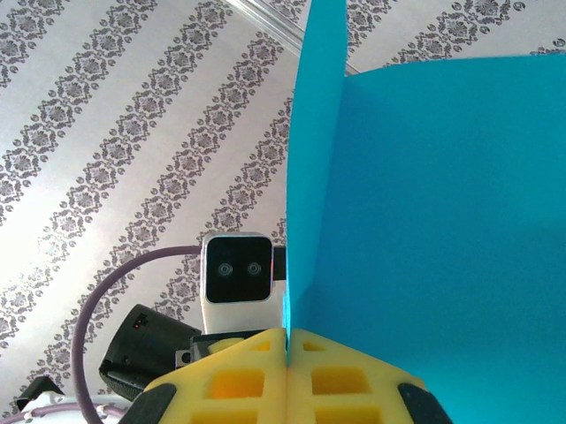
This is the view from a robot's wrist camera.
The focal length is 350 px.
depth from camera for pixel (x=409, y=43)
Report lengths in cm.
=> 62.1 cm
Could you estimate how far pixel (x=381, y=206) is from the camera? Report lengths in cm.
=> 14.3 cm
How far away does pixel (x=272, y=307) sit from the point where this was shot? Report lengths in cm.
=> 22.2 cm
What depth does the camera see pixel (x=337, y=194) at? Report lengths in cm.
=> 14.4 cm
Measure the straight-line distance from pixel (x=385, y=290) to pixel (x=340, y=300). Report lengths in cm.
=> 1.8 cm
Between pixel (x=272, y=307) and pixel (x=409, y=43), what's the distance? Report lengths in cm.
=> 59.2 cm
